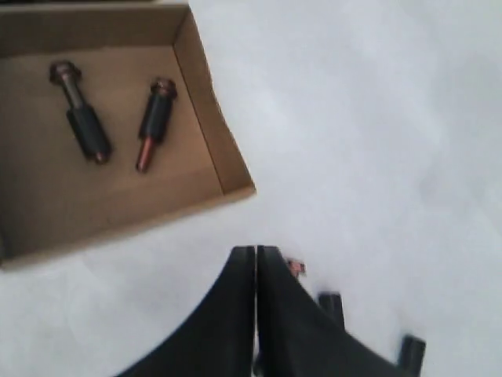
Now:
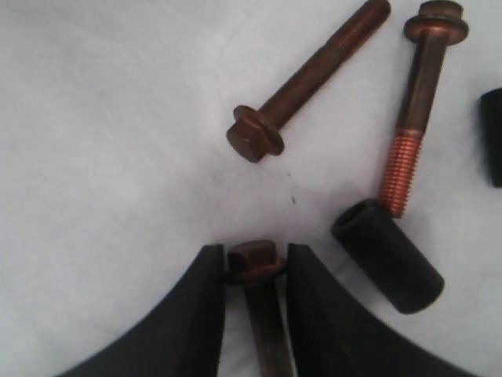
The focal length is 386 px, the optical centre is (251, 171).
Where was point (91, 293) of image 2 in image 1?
out of view
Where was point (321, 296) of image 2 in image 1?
on the gripper
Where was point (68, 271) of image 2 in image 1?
out of view
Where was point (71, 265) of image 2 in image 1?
out of view
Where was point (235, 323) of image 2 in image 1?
out of view
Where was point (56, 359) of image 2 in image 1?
out of view
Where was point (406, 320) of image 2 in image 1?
out of view
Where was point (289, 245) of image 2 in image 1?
on the gripper
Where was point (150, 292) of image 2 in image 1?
out of view
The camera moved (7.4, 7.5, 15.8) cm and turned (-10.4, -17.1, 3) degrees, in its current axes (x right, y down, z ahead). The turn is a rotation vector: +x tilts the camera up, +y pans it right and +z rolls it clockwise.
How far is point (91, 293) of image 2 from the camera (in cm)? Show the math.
Same point in image 1: out of view, so can't triangulate
Estimated depth ≈ 12.0 cm
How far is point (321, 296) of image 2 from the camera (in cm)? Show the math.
Same point in image 1: it moves with the camera, so can't triangulate
Estimated depth ≈ 8.6 cm
